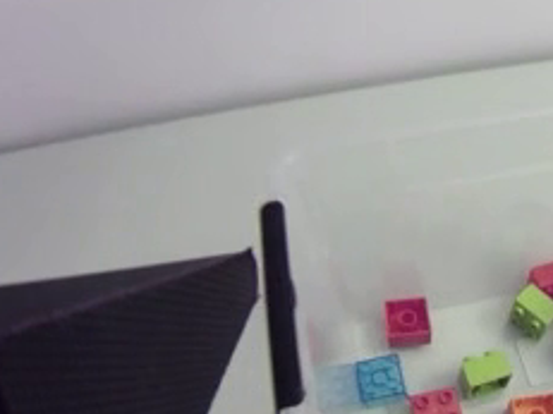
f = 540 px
<question>Which of the spot at (487, 53) and the spot at (405, 183) is at the front, depth-wise?</question>
<answer>the spot at (405, 183)</answer>
<question>Check whether the spot at (460, 72) lies at a greater depth than the spot at (508, 391).</question>
<answer>yes</answer>
<question>I need to know which is nearer the camera, the spot at (324, 262) or the spot at (49, 202).</question>
<answer>the spot at (324, 262)</answer>
